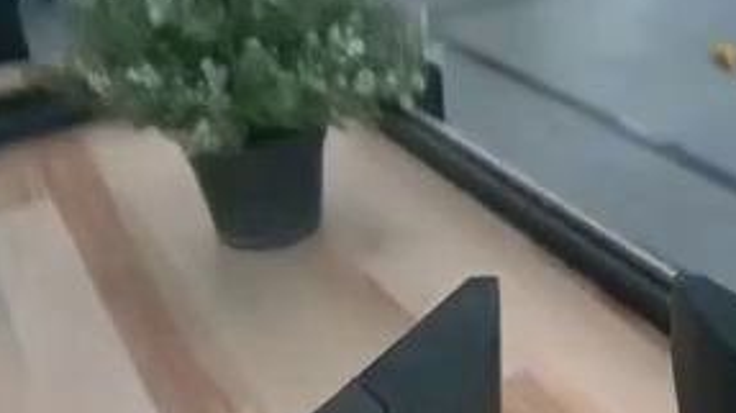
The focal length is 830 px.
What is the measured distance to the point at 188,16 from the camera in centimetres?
40.0

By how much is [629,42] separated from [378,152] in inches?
107.79

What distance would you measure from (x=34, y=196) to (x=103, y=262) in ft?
0.368

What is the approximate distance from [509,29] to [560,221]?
2.984 metres

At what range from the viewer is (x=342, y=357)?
1.405ft

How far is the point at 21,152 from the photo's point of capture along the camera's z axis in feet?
2.196

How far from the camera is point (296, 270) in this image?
497mm

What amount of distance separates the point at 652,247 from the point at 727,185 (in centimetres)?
38.6

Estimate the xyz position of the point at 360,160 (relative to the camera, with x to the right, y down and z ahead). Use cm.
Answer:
(-0.4, -3.4, 60.9)

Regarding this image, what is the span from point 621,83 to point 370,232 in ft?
8.055

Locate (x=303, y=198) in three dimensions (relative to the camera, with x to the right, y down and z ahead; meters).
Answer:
(-0.036, -0.005, 0.511)

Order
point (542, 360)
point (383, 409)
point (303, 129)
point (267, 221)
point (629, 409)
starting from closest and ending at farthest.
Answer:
point (383, 409) < point (629, 409) < point (542, 360) < point (303, 129) < point (267, 221)

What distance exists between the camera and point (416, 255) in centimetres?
49.9

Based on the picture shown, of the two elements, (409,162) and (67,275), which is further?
(409,162)

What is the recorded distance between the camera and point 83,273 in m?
0.519

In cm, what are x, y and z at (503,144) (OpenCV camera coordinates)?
(41.6, -18.7, 249.7)

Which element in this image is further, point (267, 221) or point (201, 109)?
point (267, 221)

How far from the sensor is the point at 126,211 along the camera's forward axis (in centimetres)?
57.7

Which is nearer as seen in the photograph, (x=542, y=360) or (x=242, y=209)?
(x=542, y=360)

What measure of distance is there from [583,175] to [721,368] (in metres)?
2.271

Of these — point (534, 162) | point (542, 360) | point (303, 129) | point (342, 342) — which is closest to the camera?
point (542, 360)

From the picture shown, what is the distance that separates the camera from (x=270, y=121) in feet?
1.470

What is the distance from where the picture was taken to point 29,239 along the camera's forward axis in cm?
55.7
